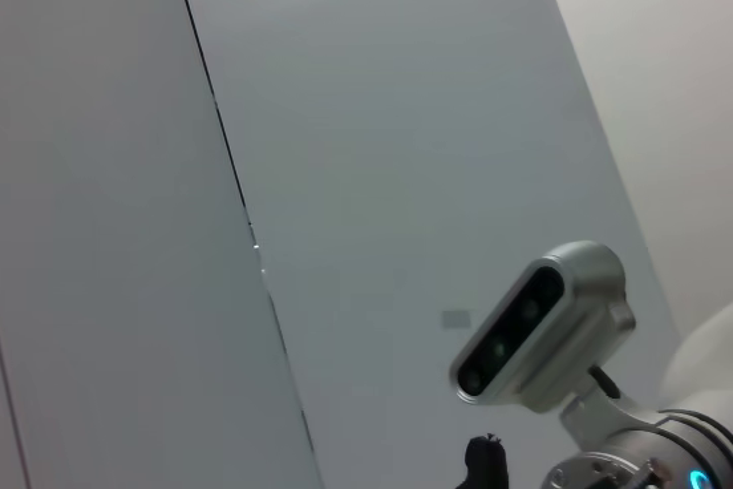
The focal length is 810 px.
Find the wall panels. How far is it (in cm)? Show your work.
Pixel: (389, 153)
Endpoints: (253, 218), (597, 119)
Size in pixels = sqrt((597 - 253)^2 + (218 - 119)^2) = 358 px
Actual size: about 40.6 cm
Depth = focal length * actual size / size in pixels = 810 * 40.6 / 358 = 91.9 cm
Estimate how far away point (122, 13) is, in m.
0.890
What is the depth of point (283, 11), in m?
1.003
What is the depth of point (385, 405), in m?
0.904
